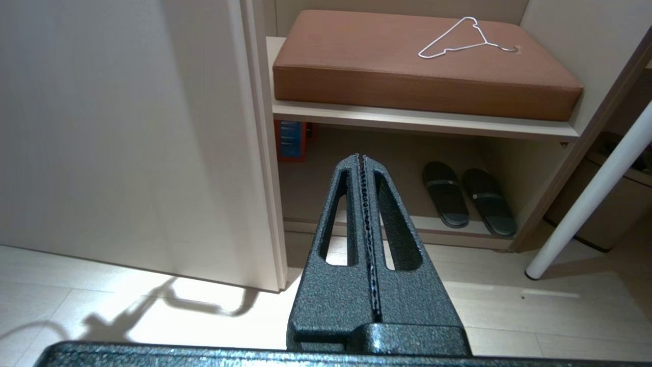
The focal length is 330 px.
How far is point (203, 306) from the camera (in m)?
0.856
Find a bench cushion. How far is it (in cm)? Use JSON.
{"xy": [407, 67], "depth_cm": 73.3}
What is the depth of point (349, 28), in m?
0.900
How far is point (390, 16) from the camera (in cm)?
100.0
